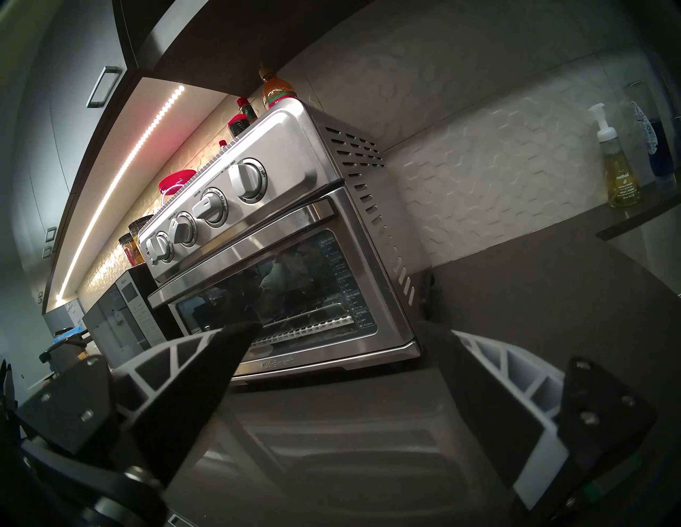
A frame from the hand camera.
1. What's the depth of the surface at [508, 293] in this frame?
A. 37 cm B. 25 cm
A. 37 cm
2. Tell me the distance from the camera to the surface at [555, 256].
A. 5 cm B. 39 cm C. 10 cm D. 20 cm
B. 39 cm
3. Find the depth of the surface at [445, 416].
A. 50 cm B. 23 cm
B. 23 cm
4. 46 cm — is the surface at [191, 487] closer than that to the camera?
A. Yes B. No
A. Yes
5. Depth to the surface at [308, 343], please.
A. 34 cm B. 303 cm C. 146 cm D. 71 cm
A. 34 cm
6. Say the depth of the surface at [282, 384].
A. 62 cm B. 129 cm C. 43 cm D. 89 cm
C. 43 cm
